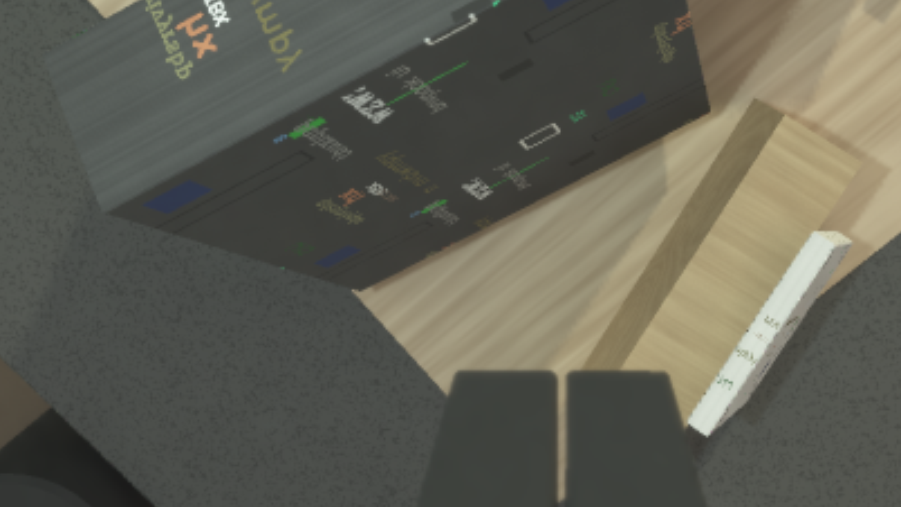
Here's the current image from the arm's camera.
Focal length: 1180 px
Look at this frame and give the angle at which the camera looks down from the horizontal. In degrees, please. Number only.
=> 76
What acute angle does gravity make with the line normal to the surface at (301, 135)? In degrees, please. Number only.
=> 67
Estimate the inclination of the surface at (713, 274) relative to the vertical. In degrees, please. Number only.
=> 90
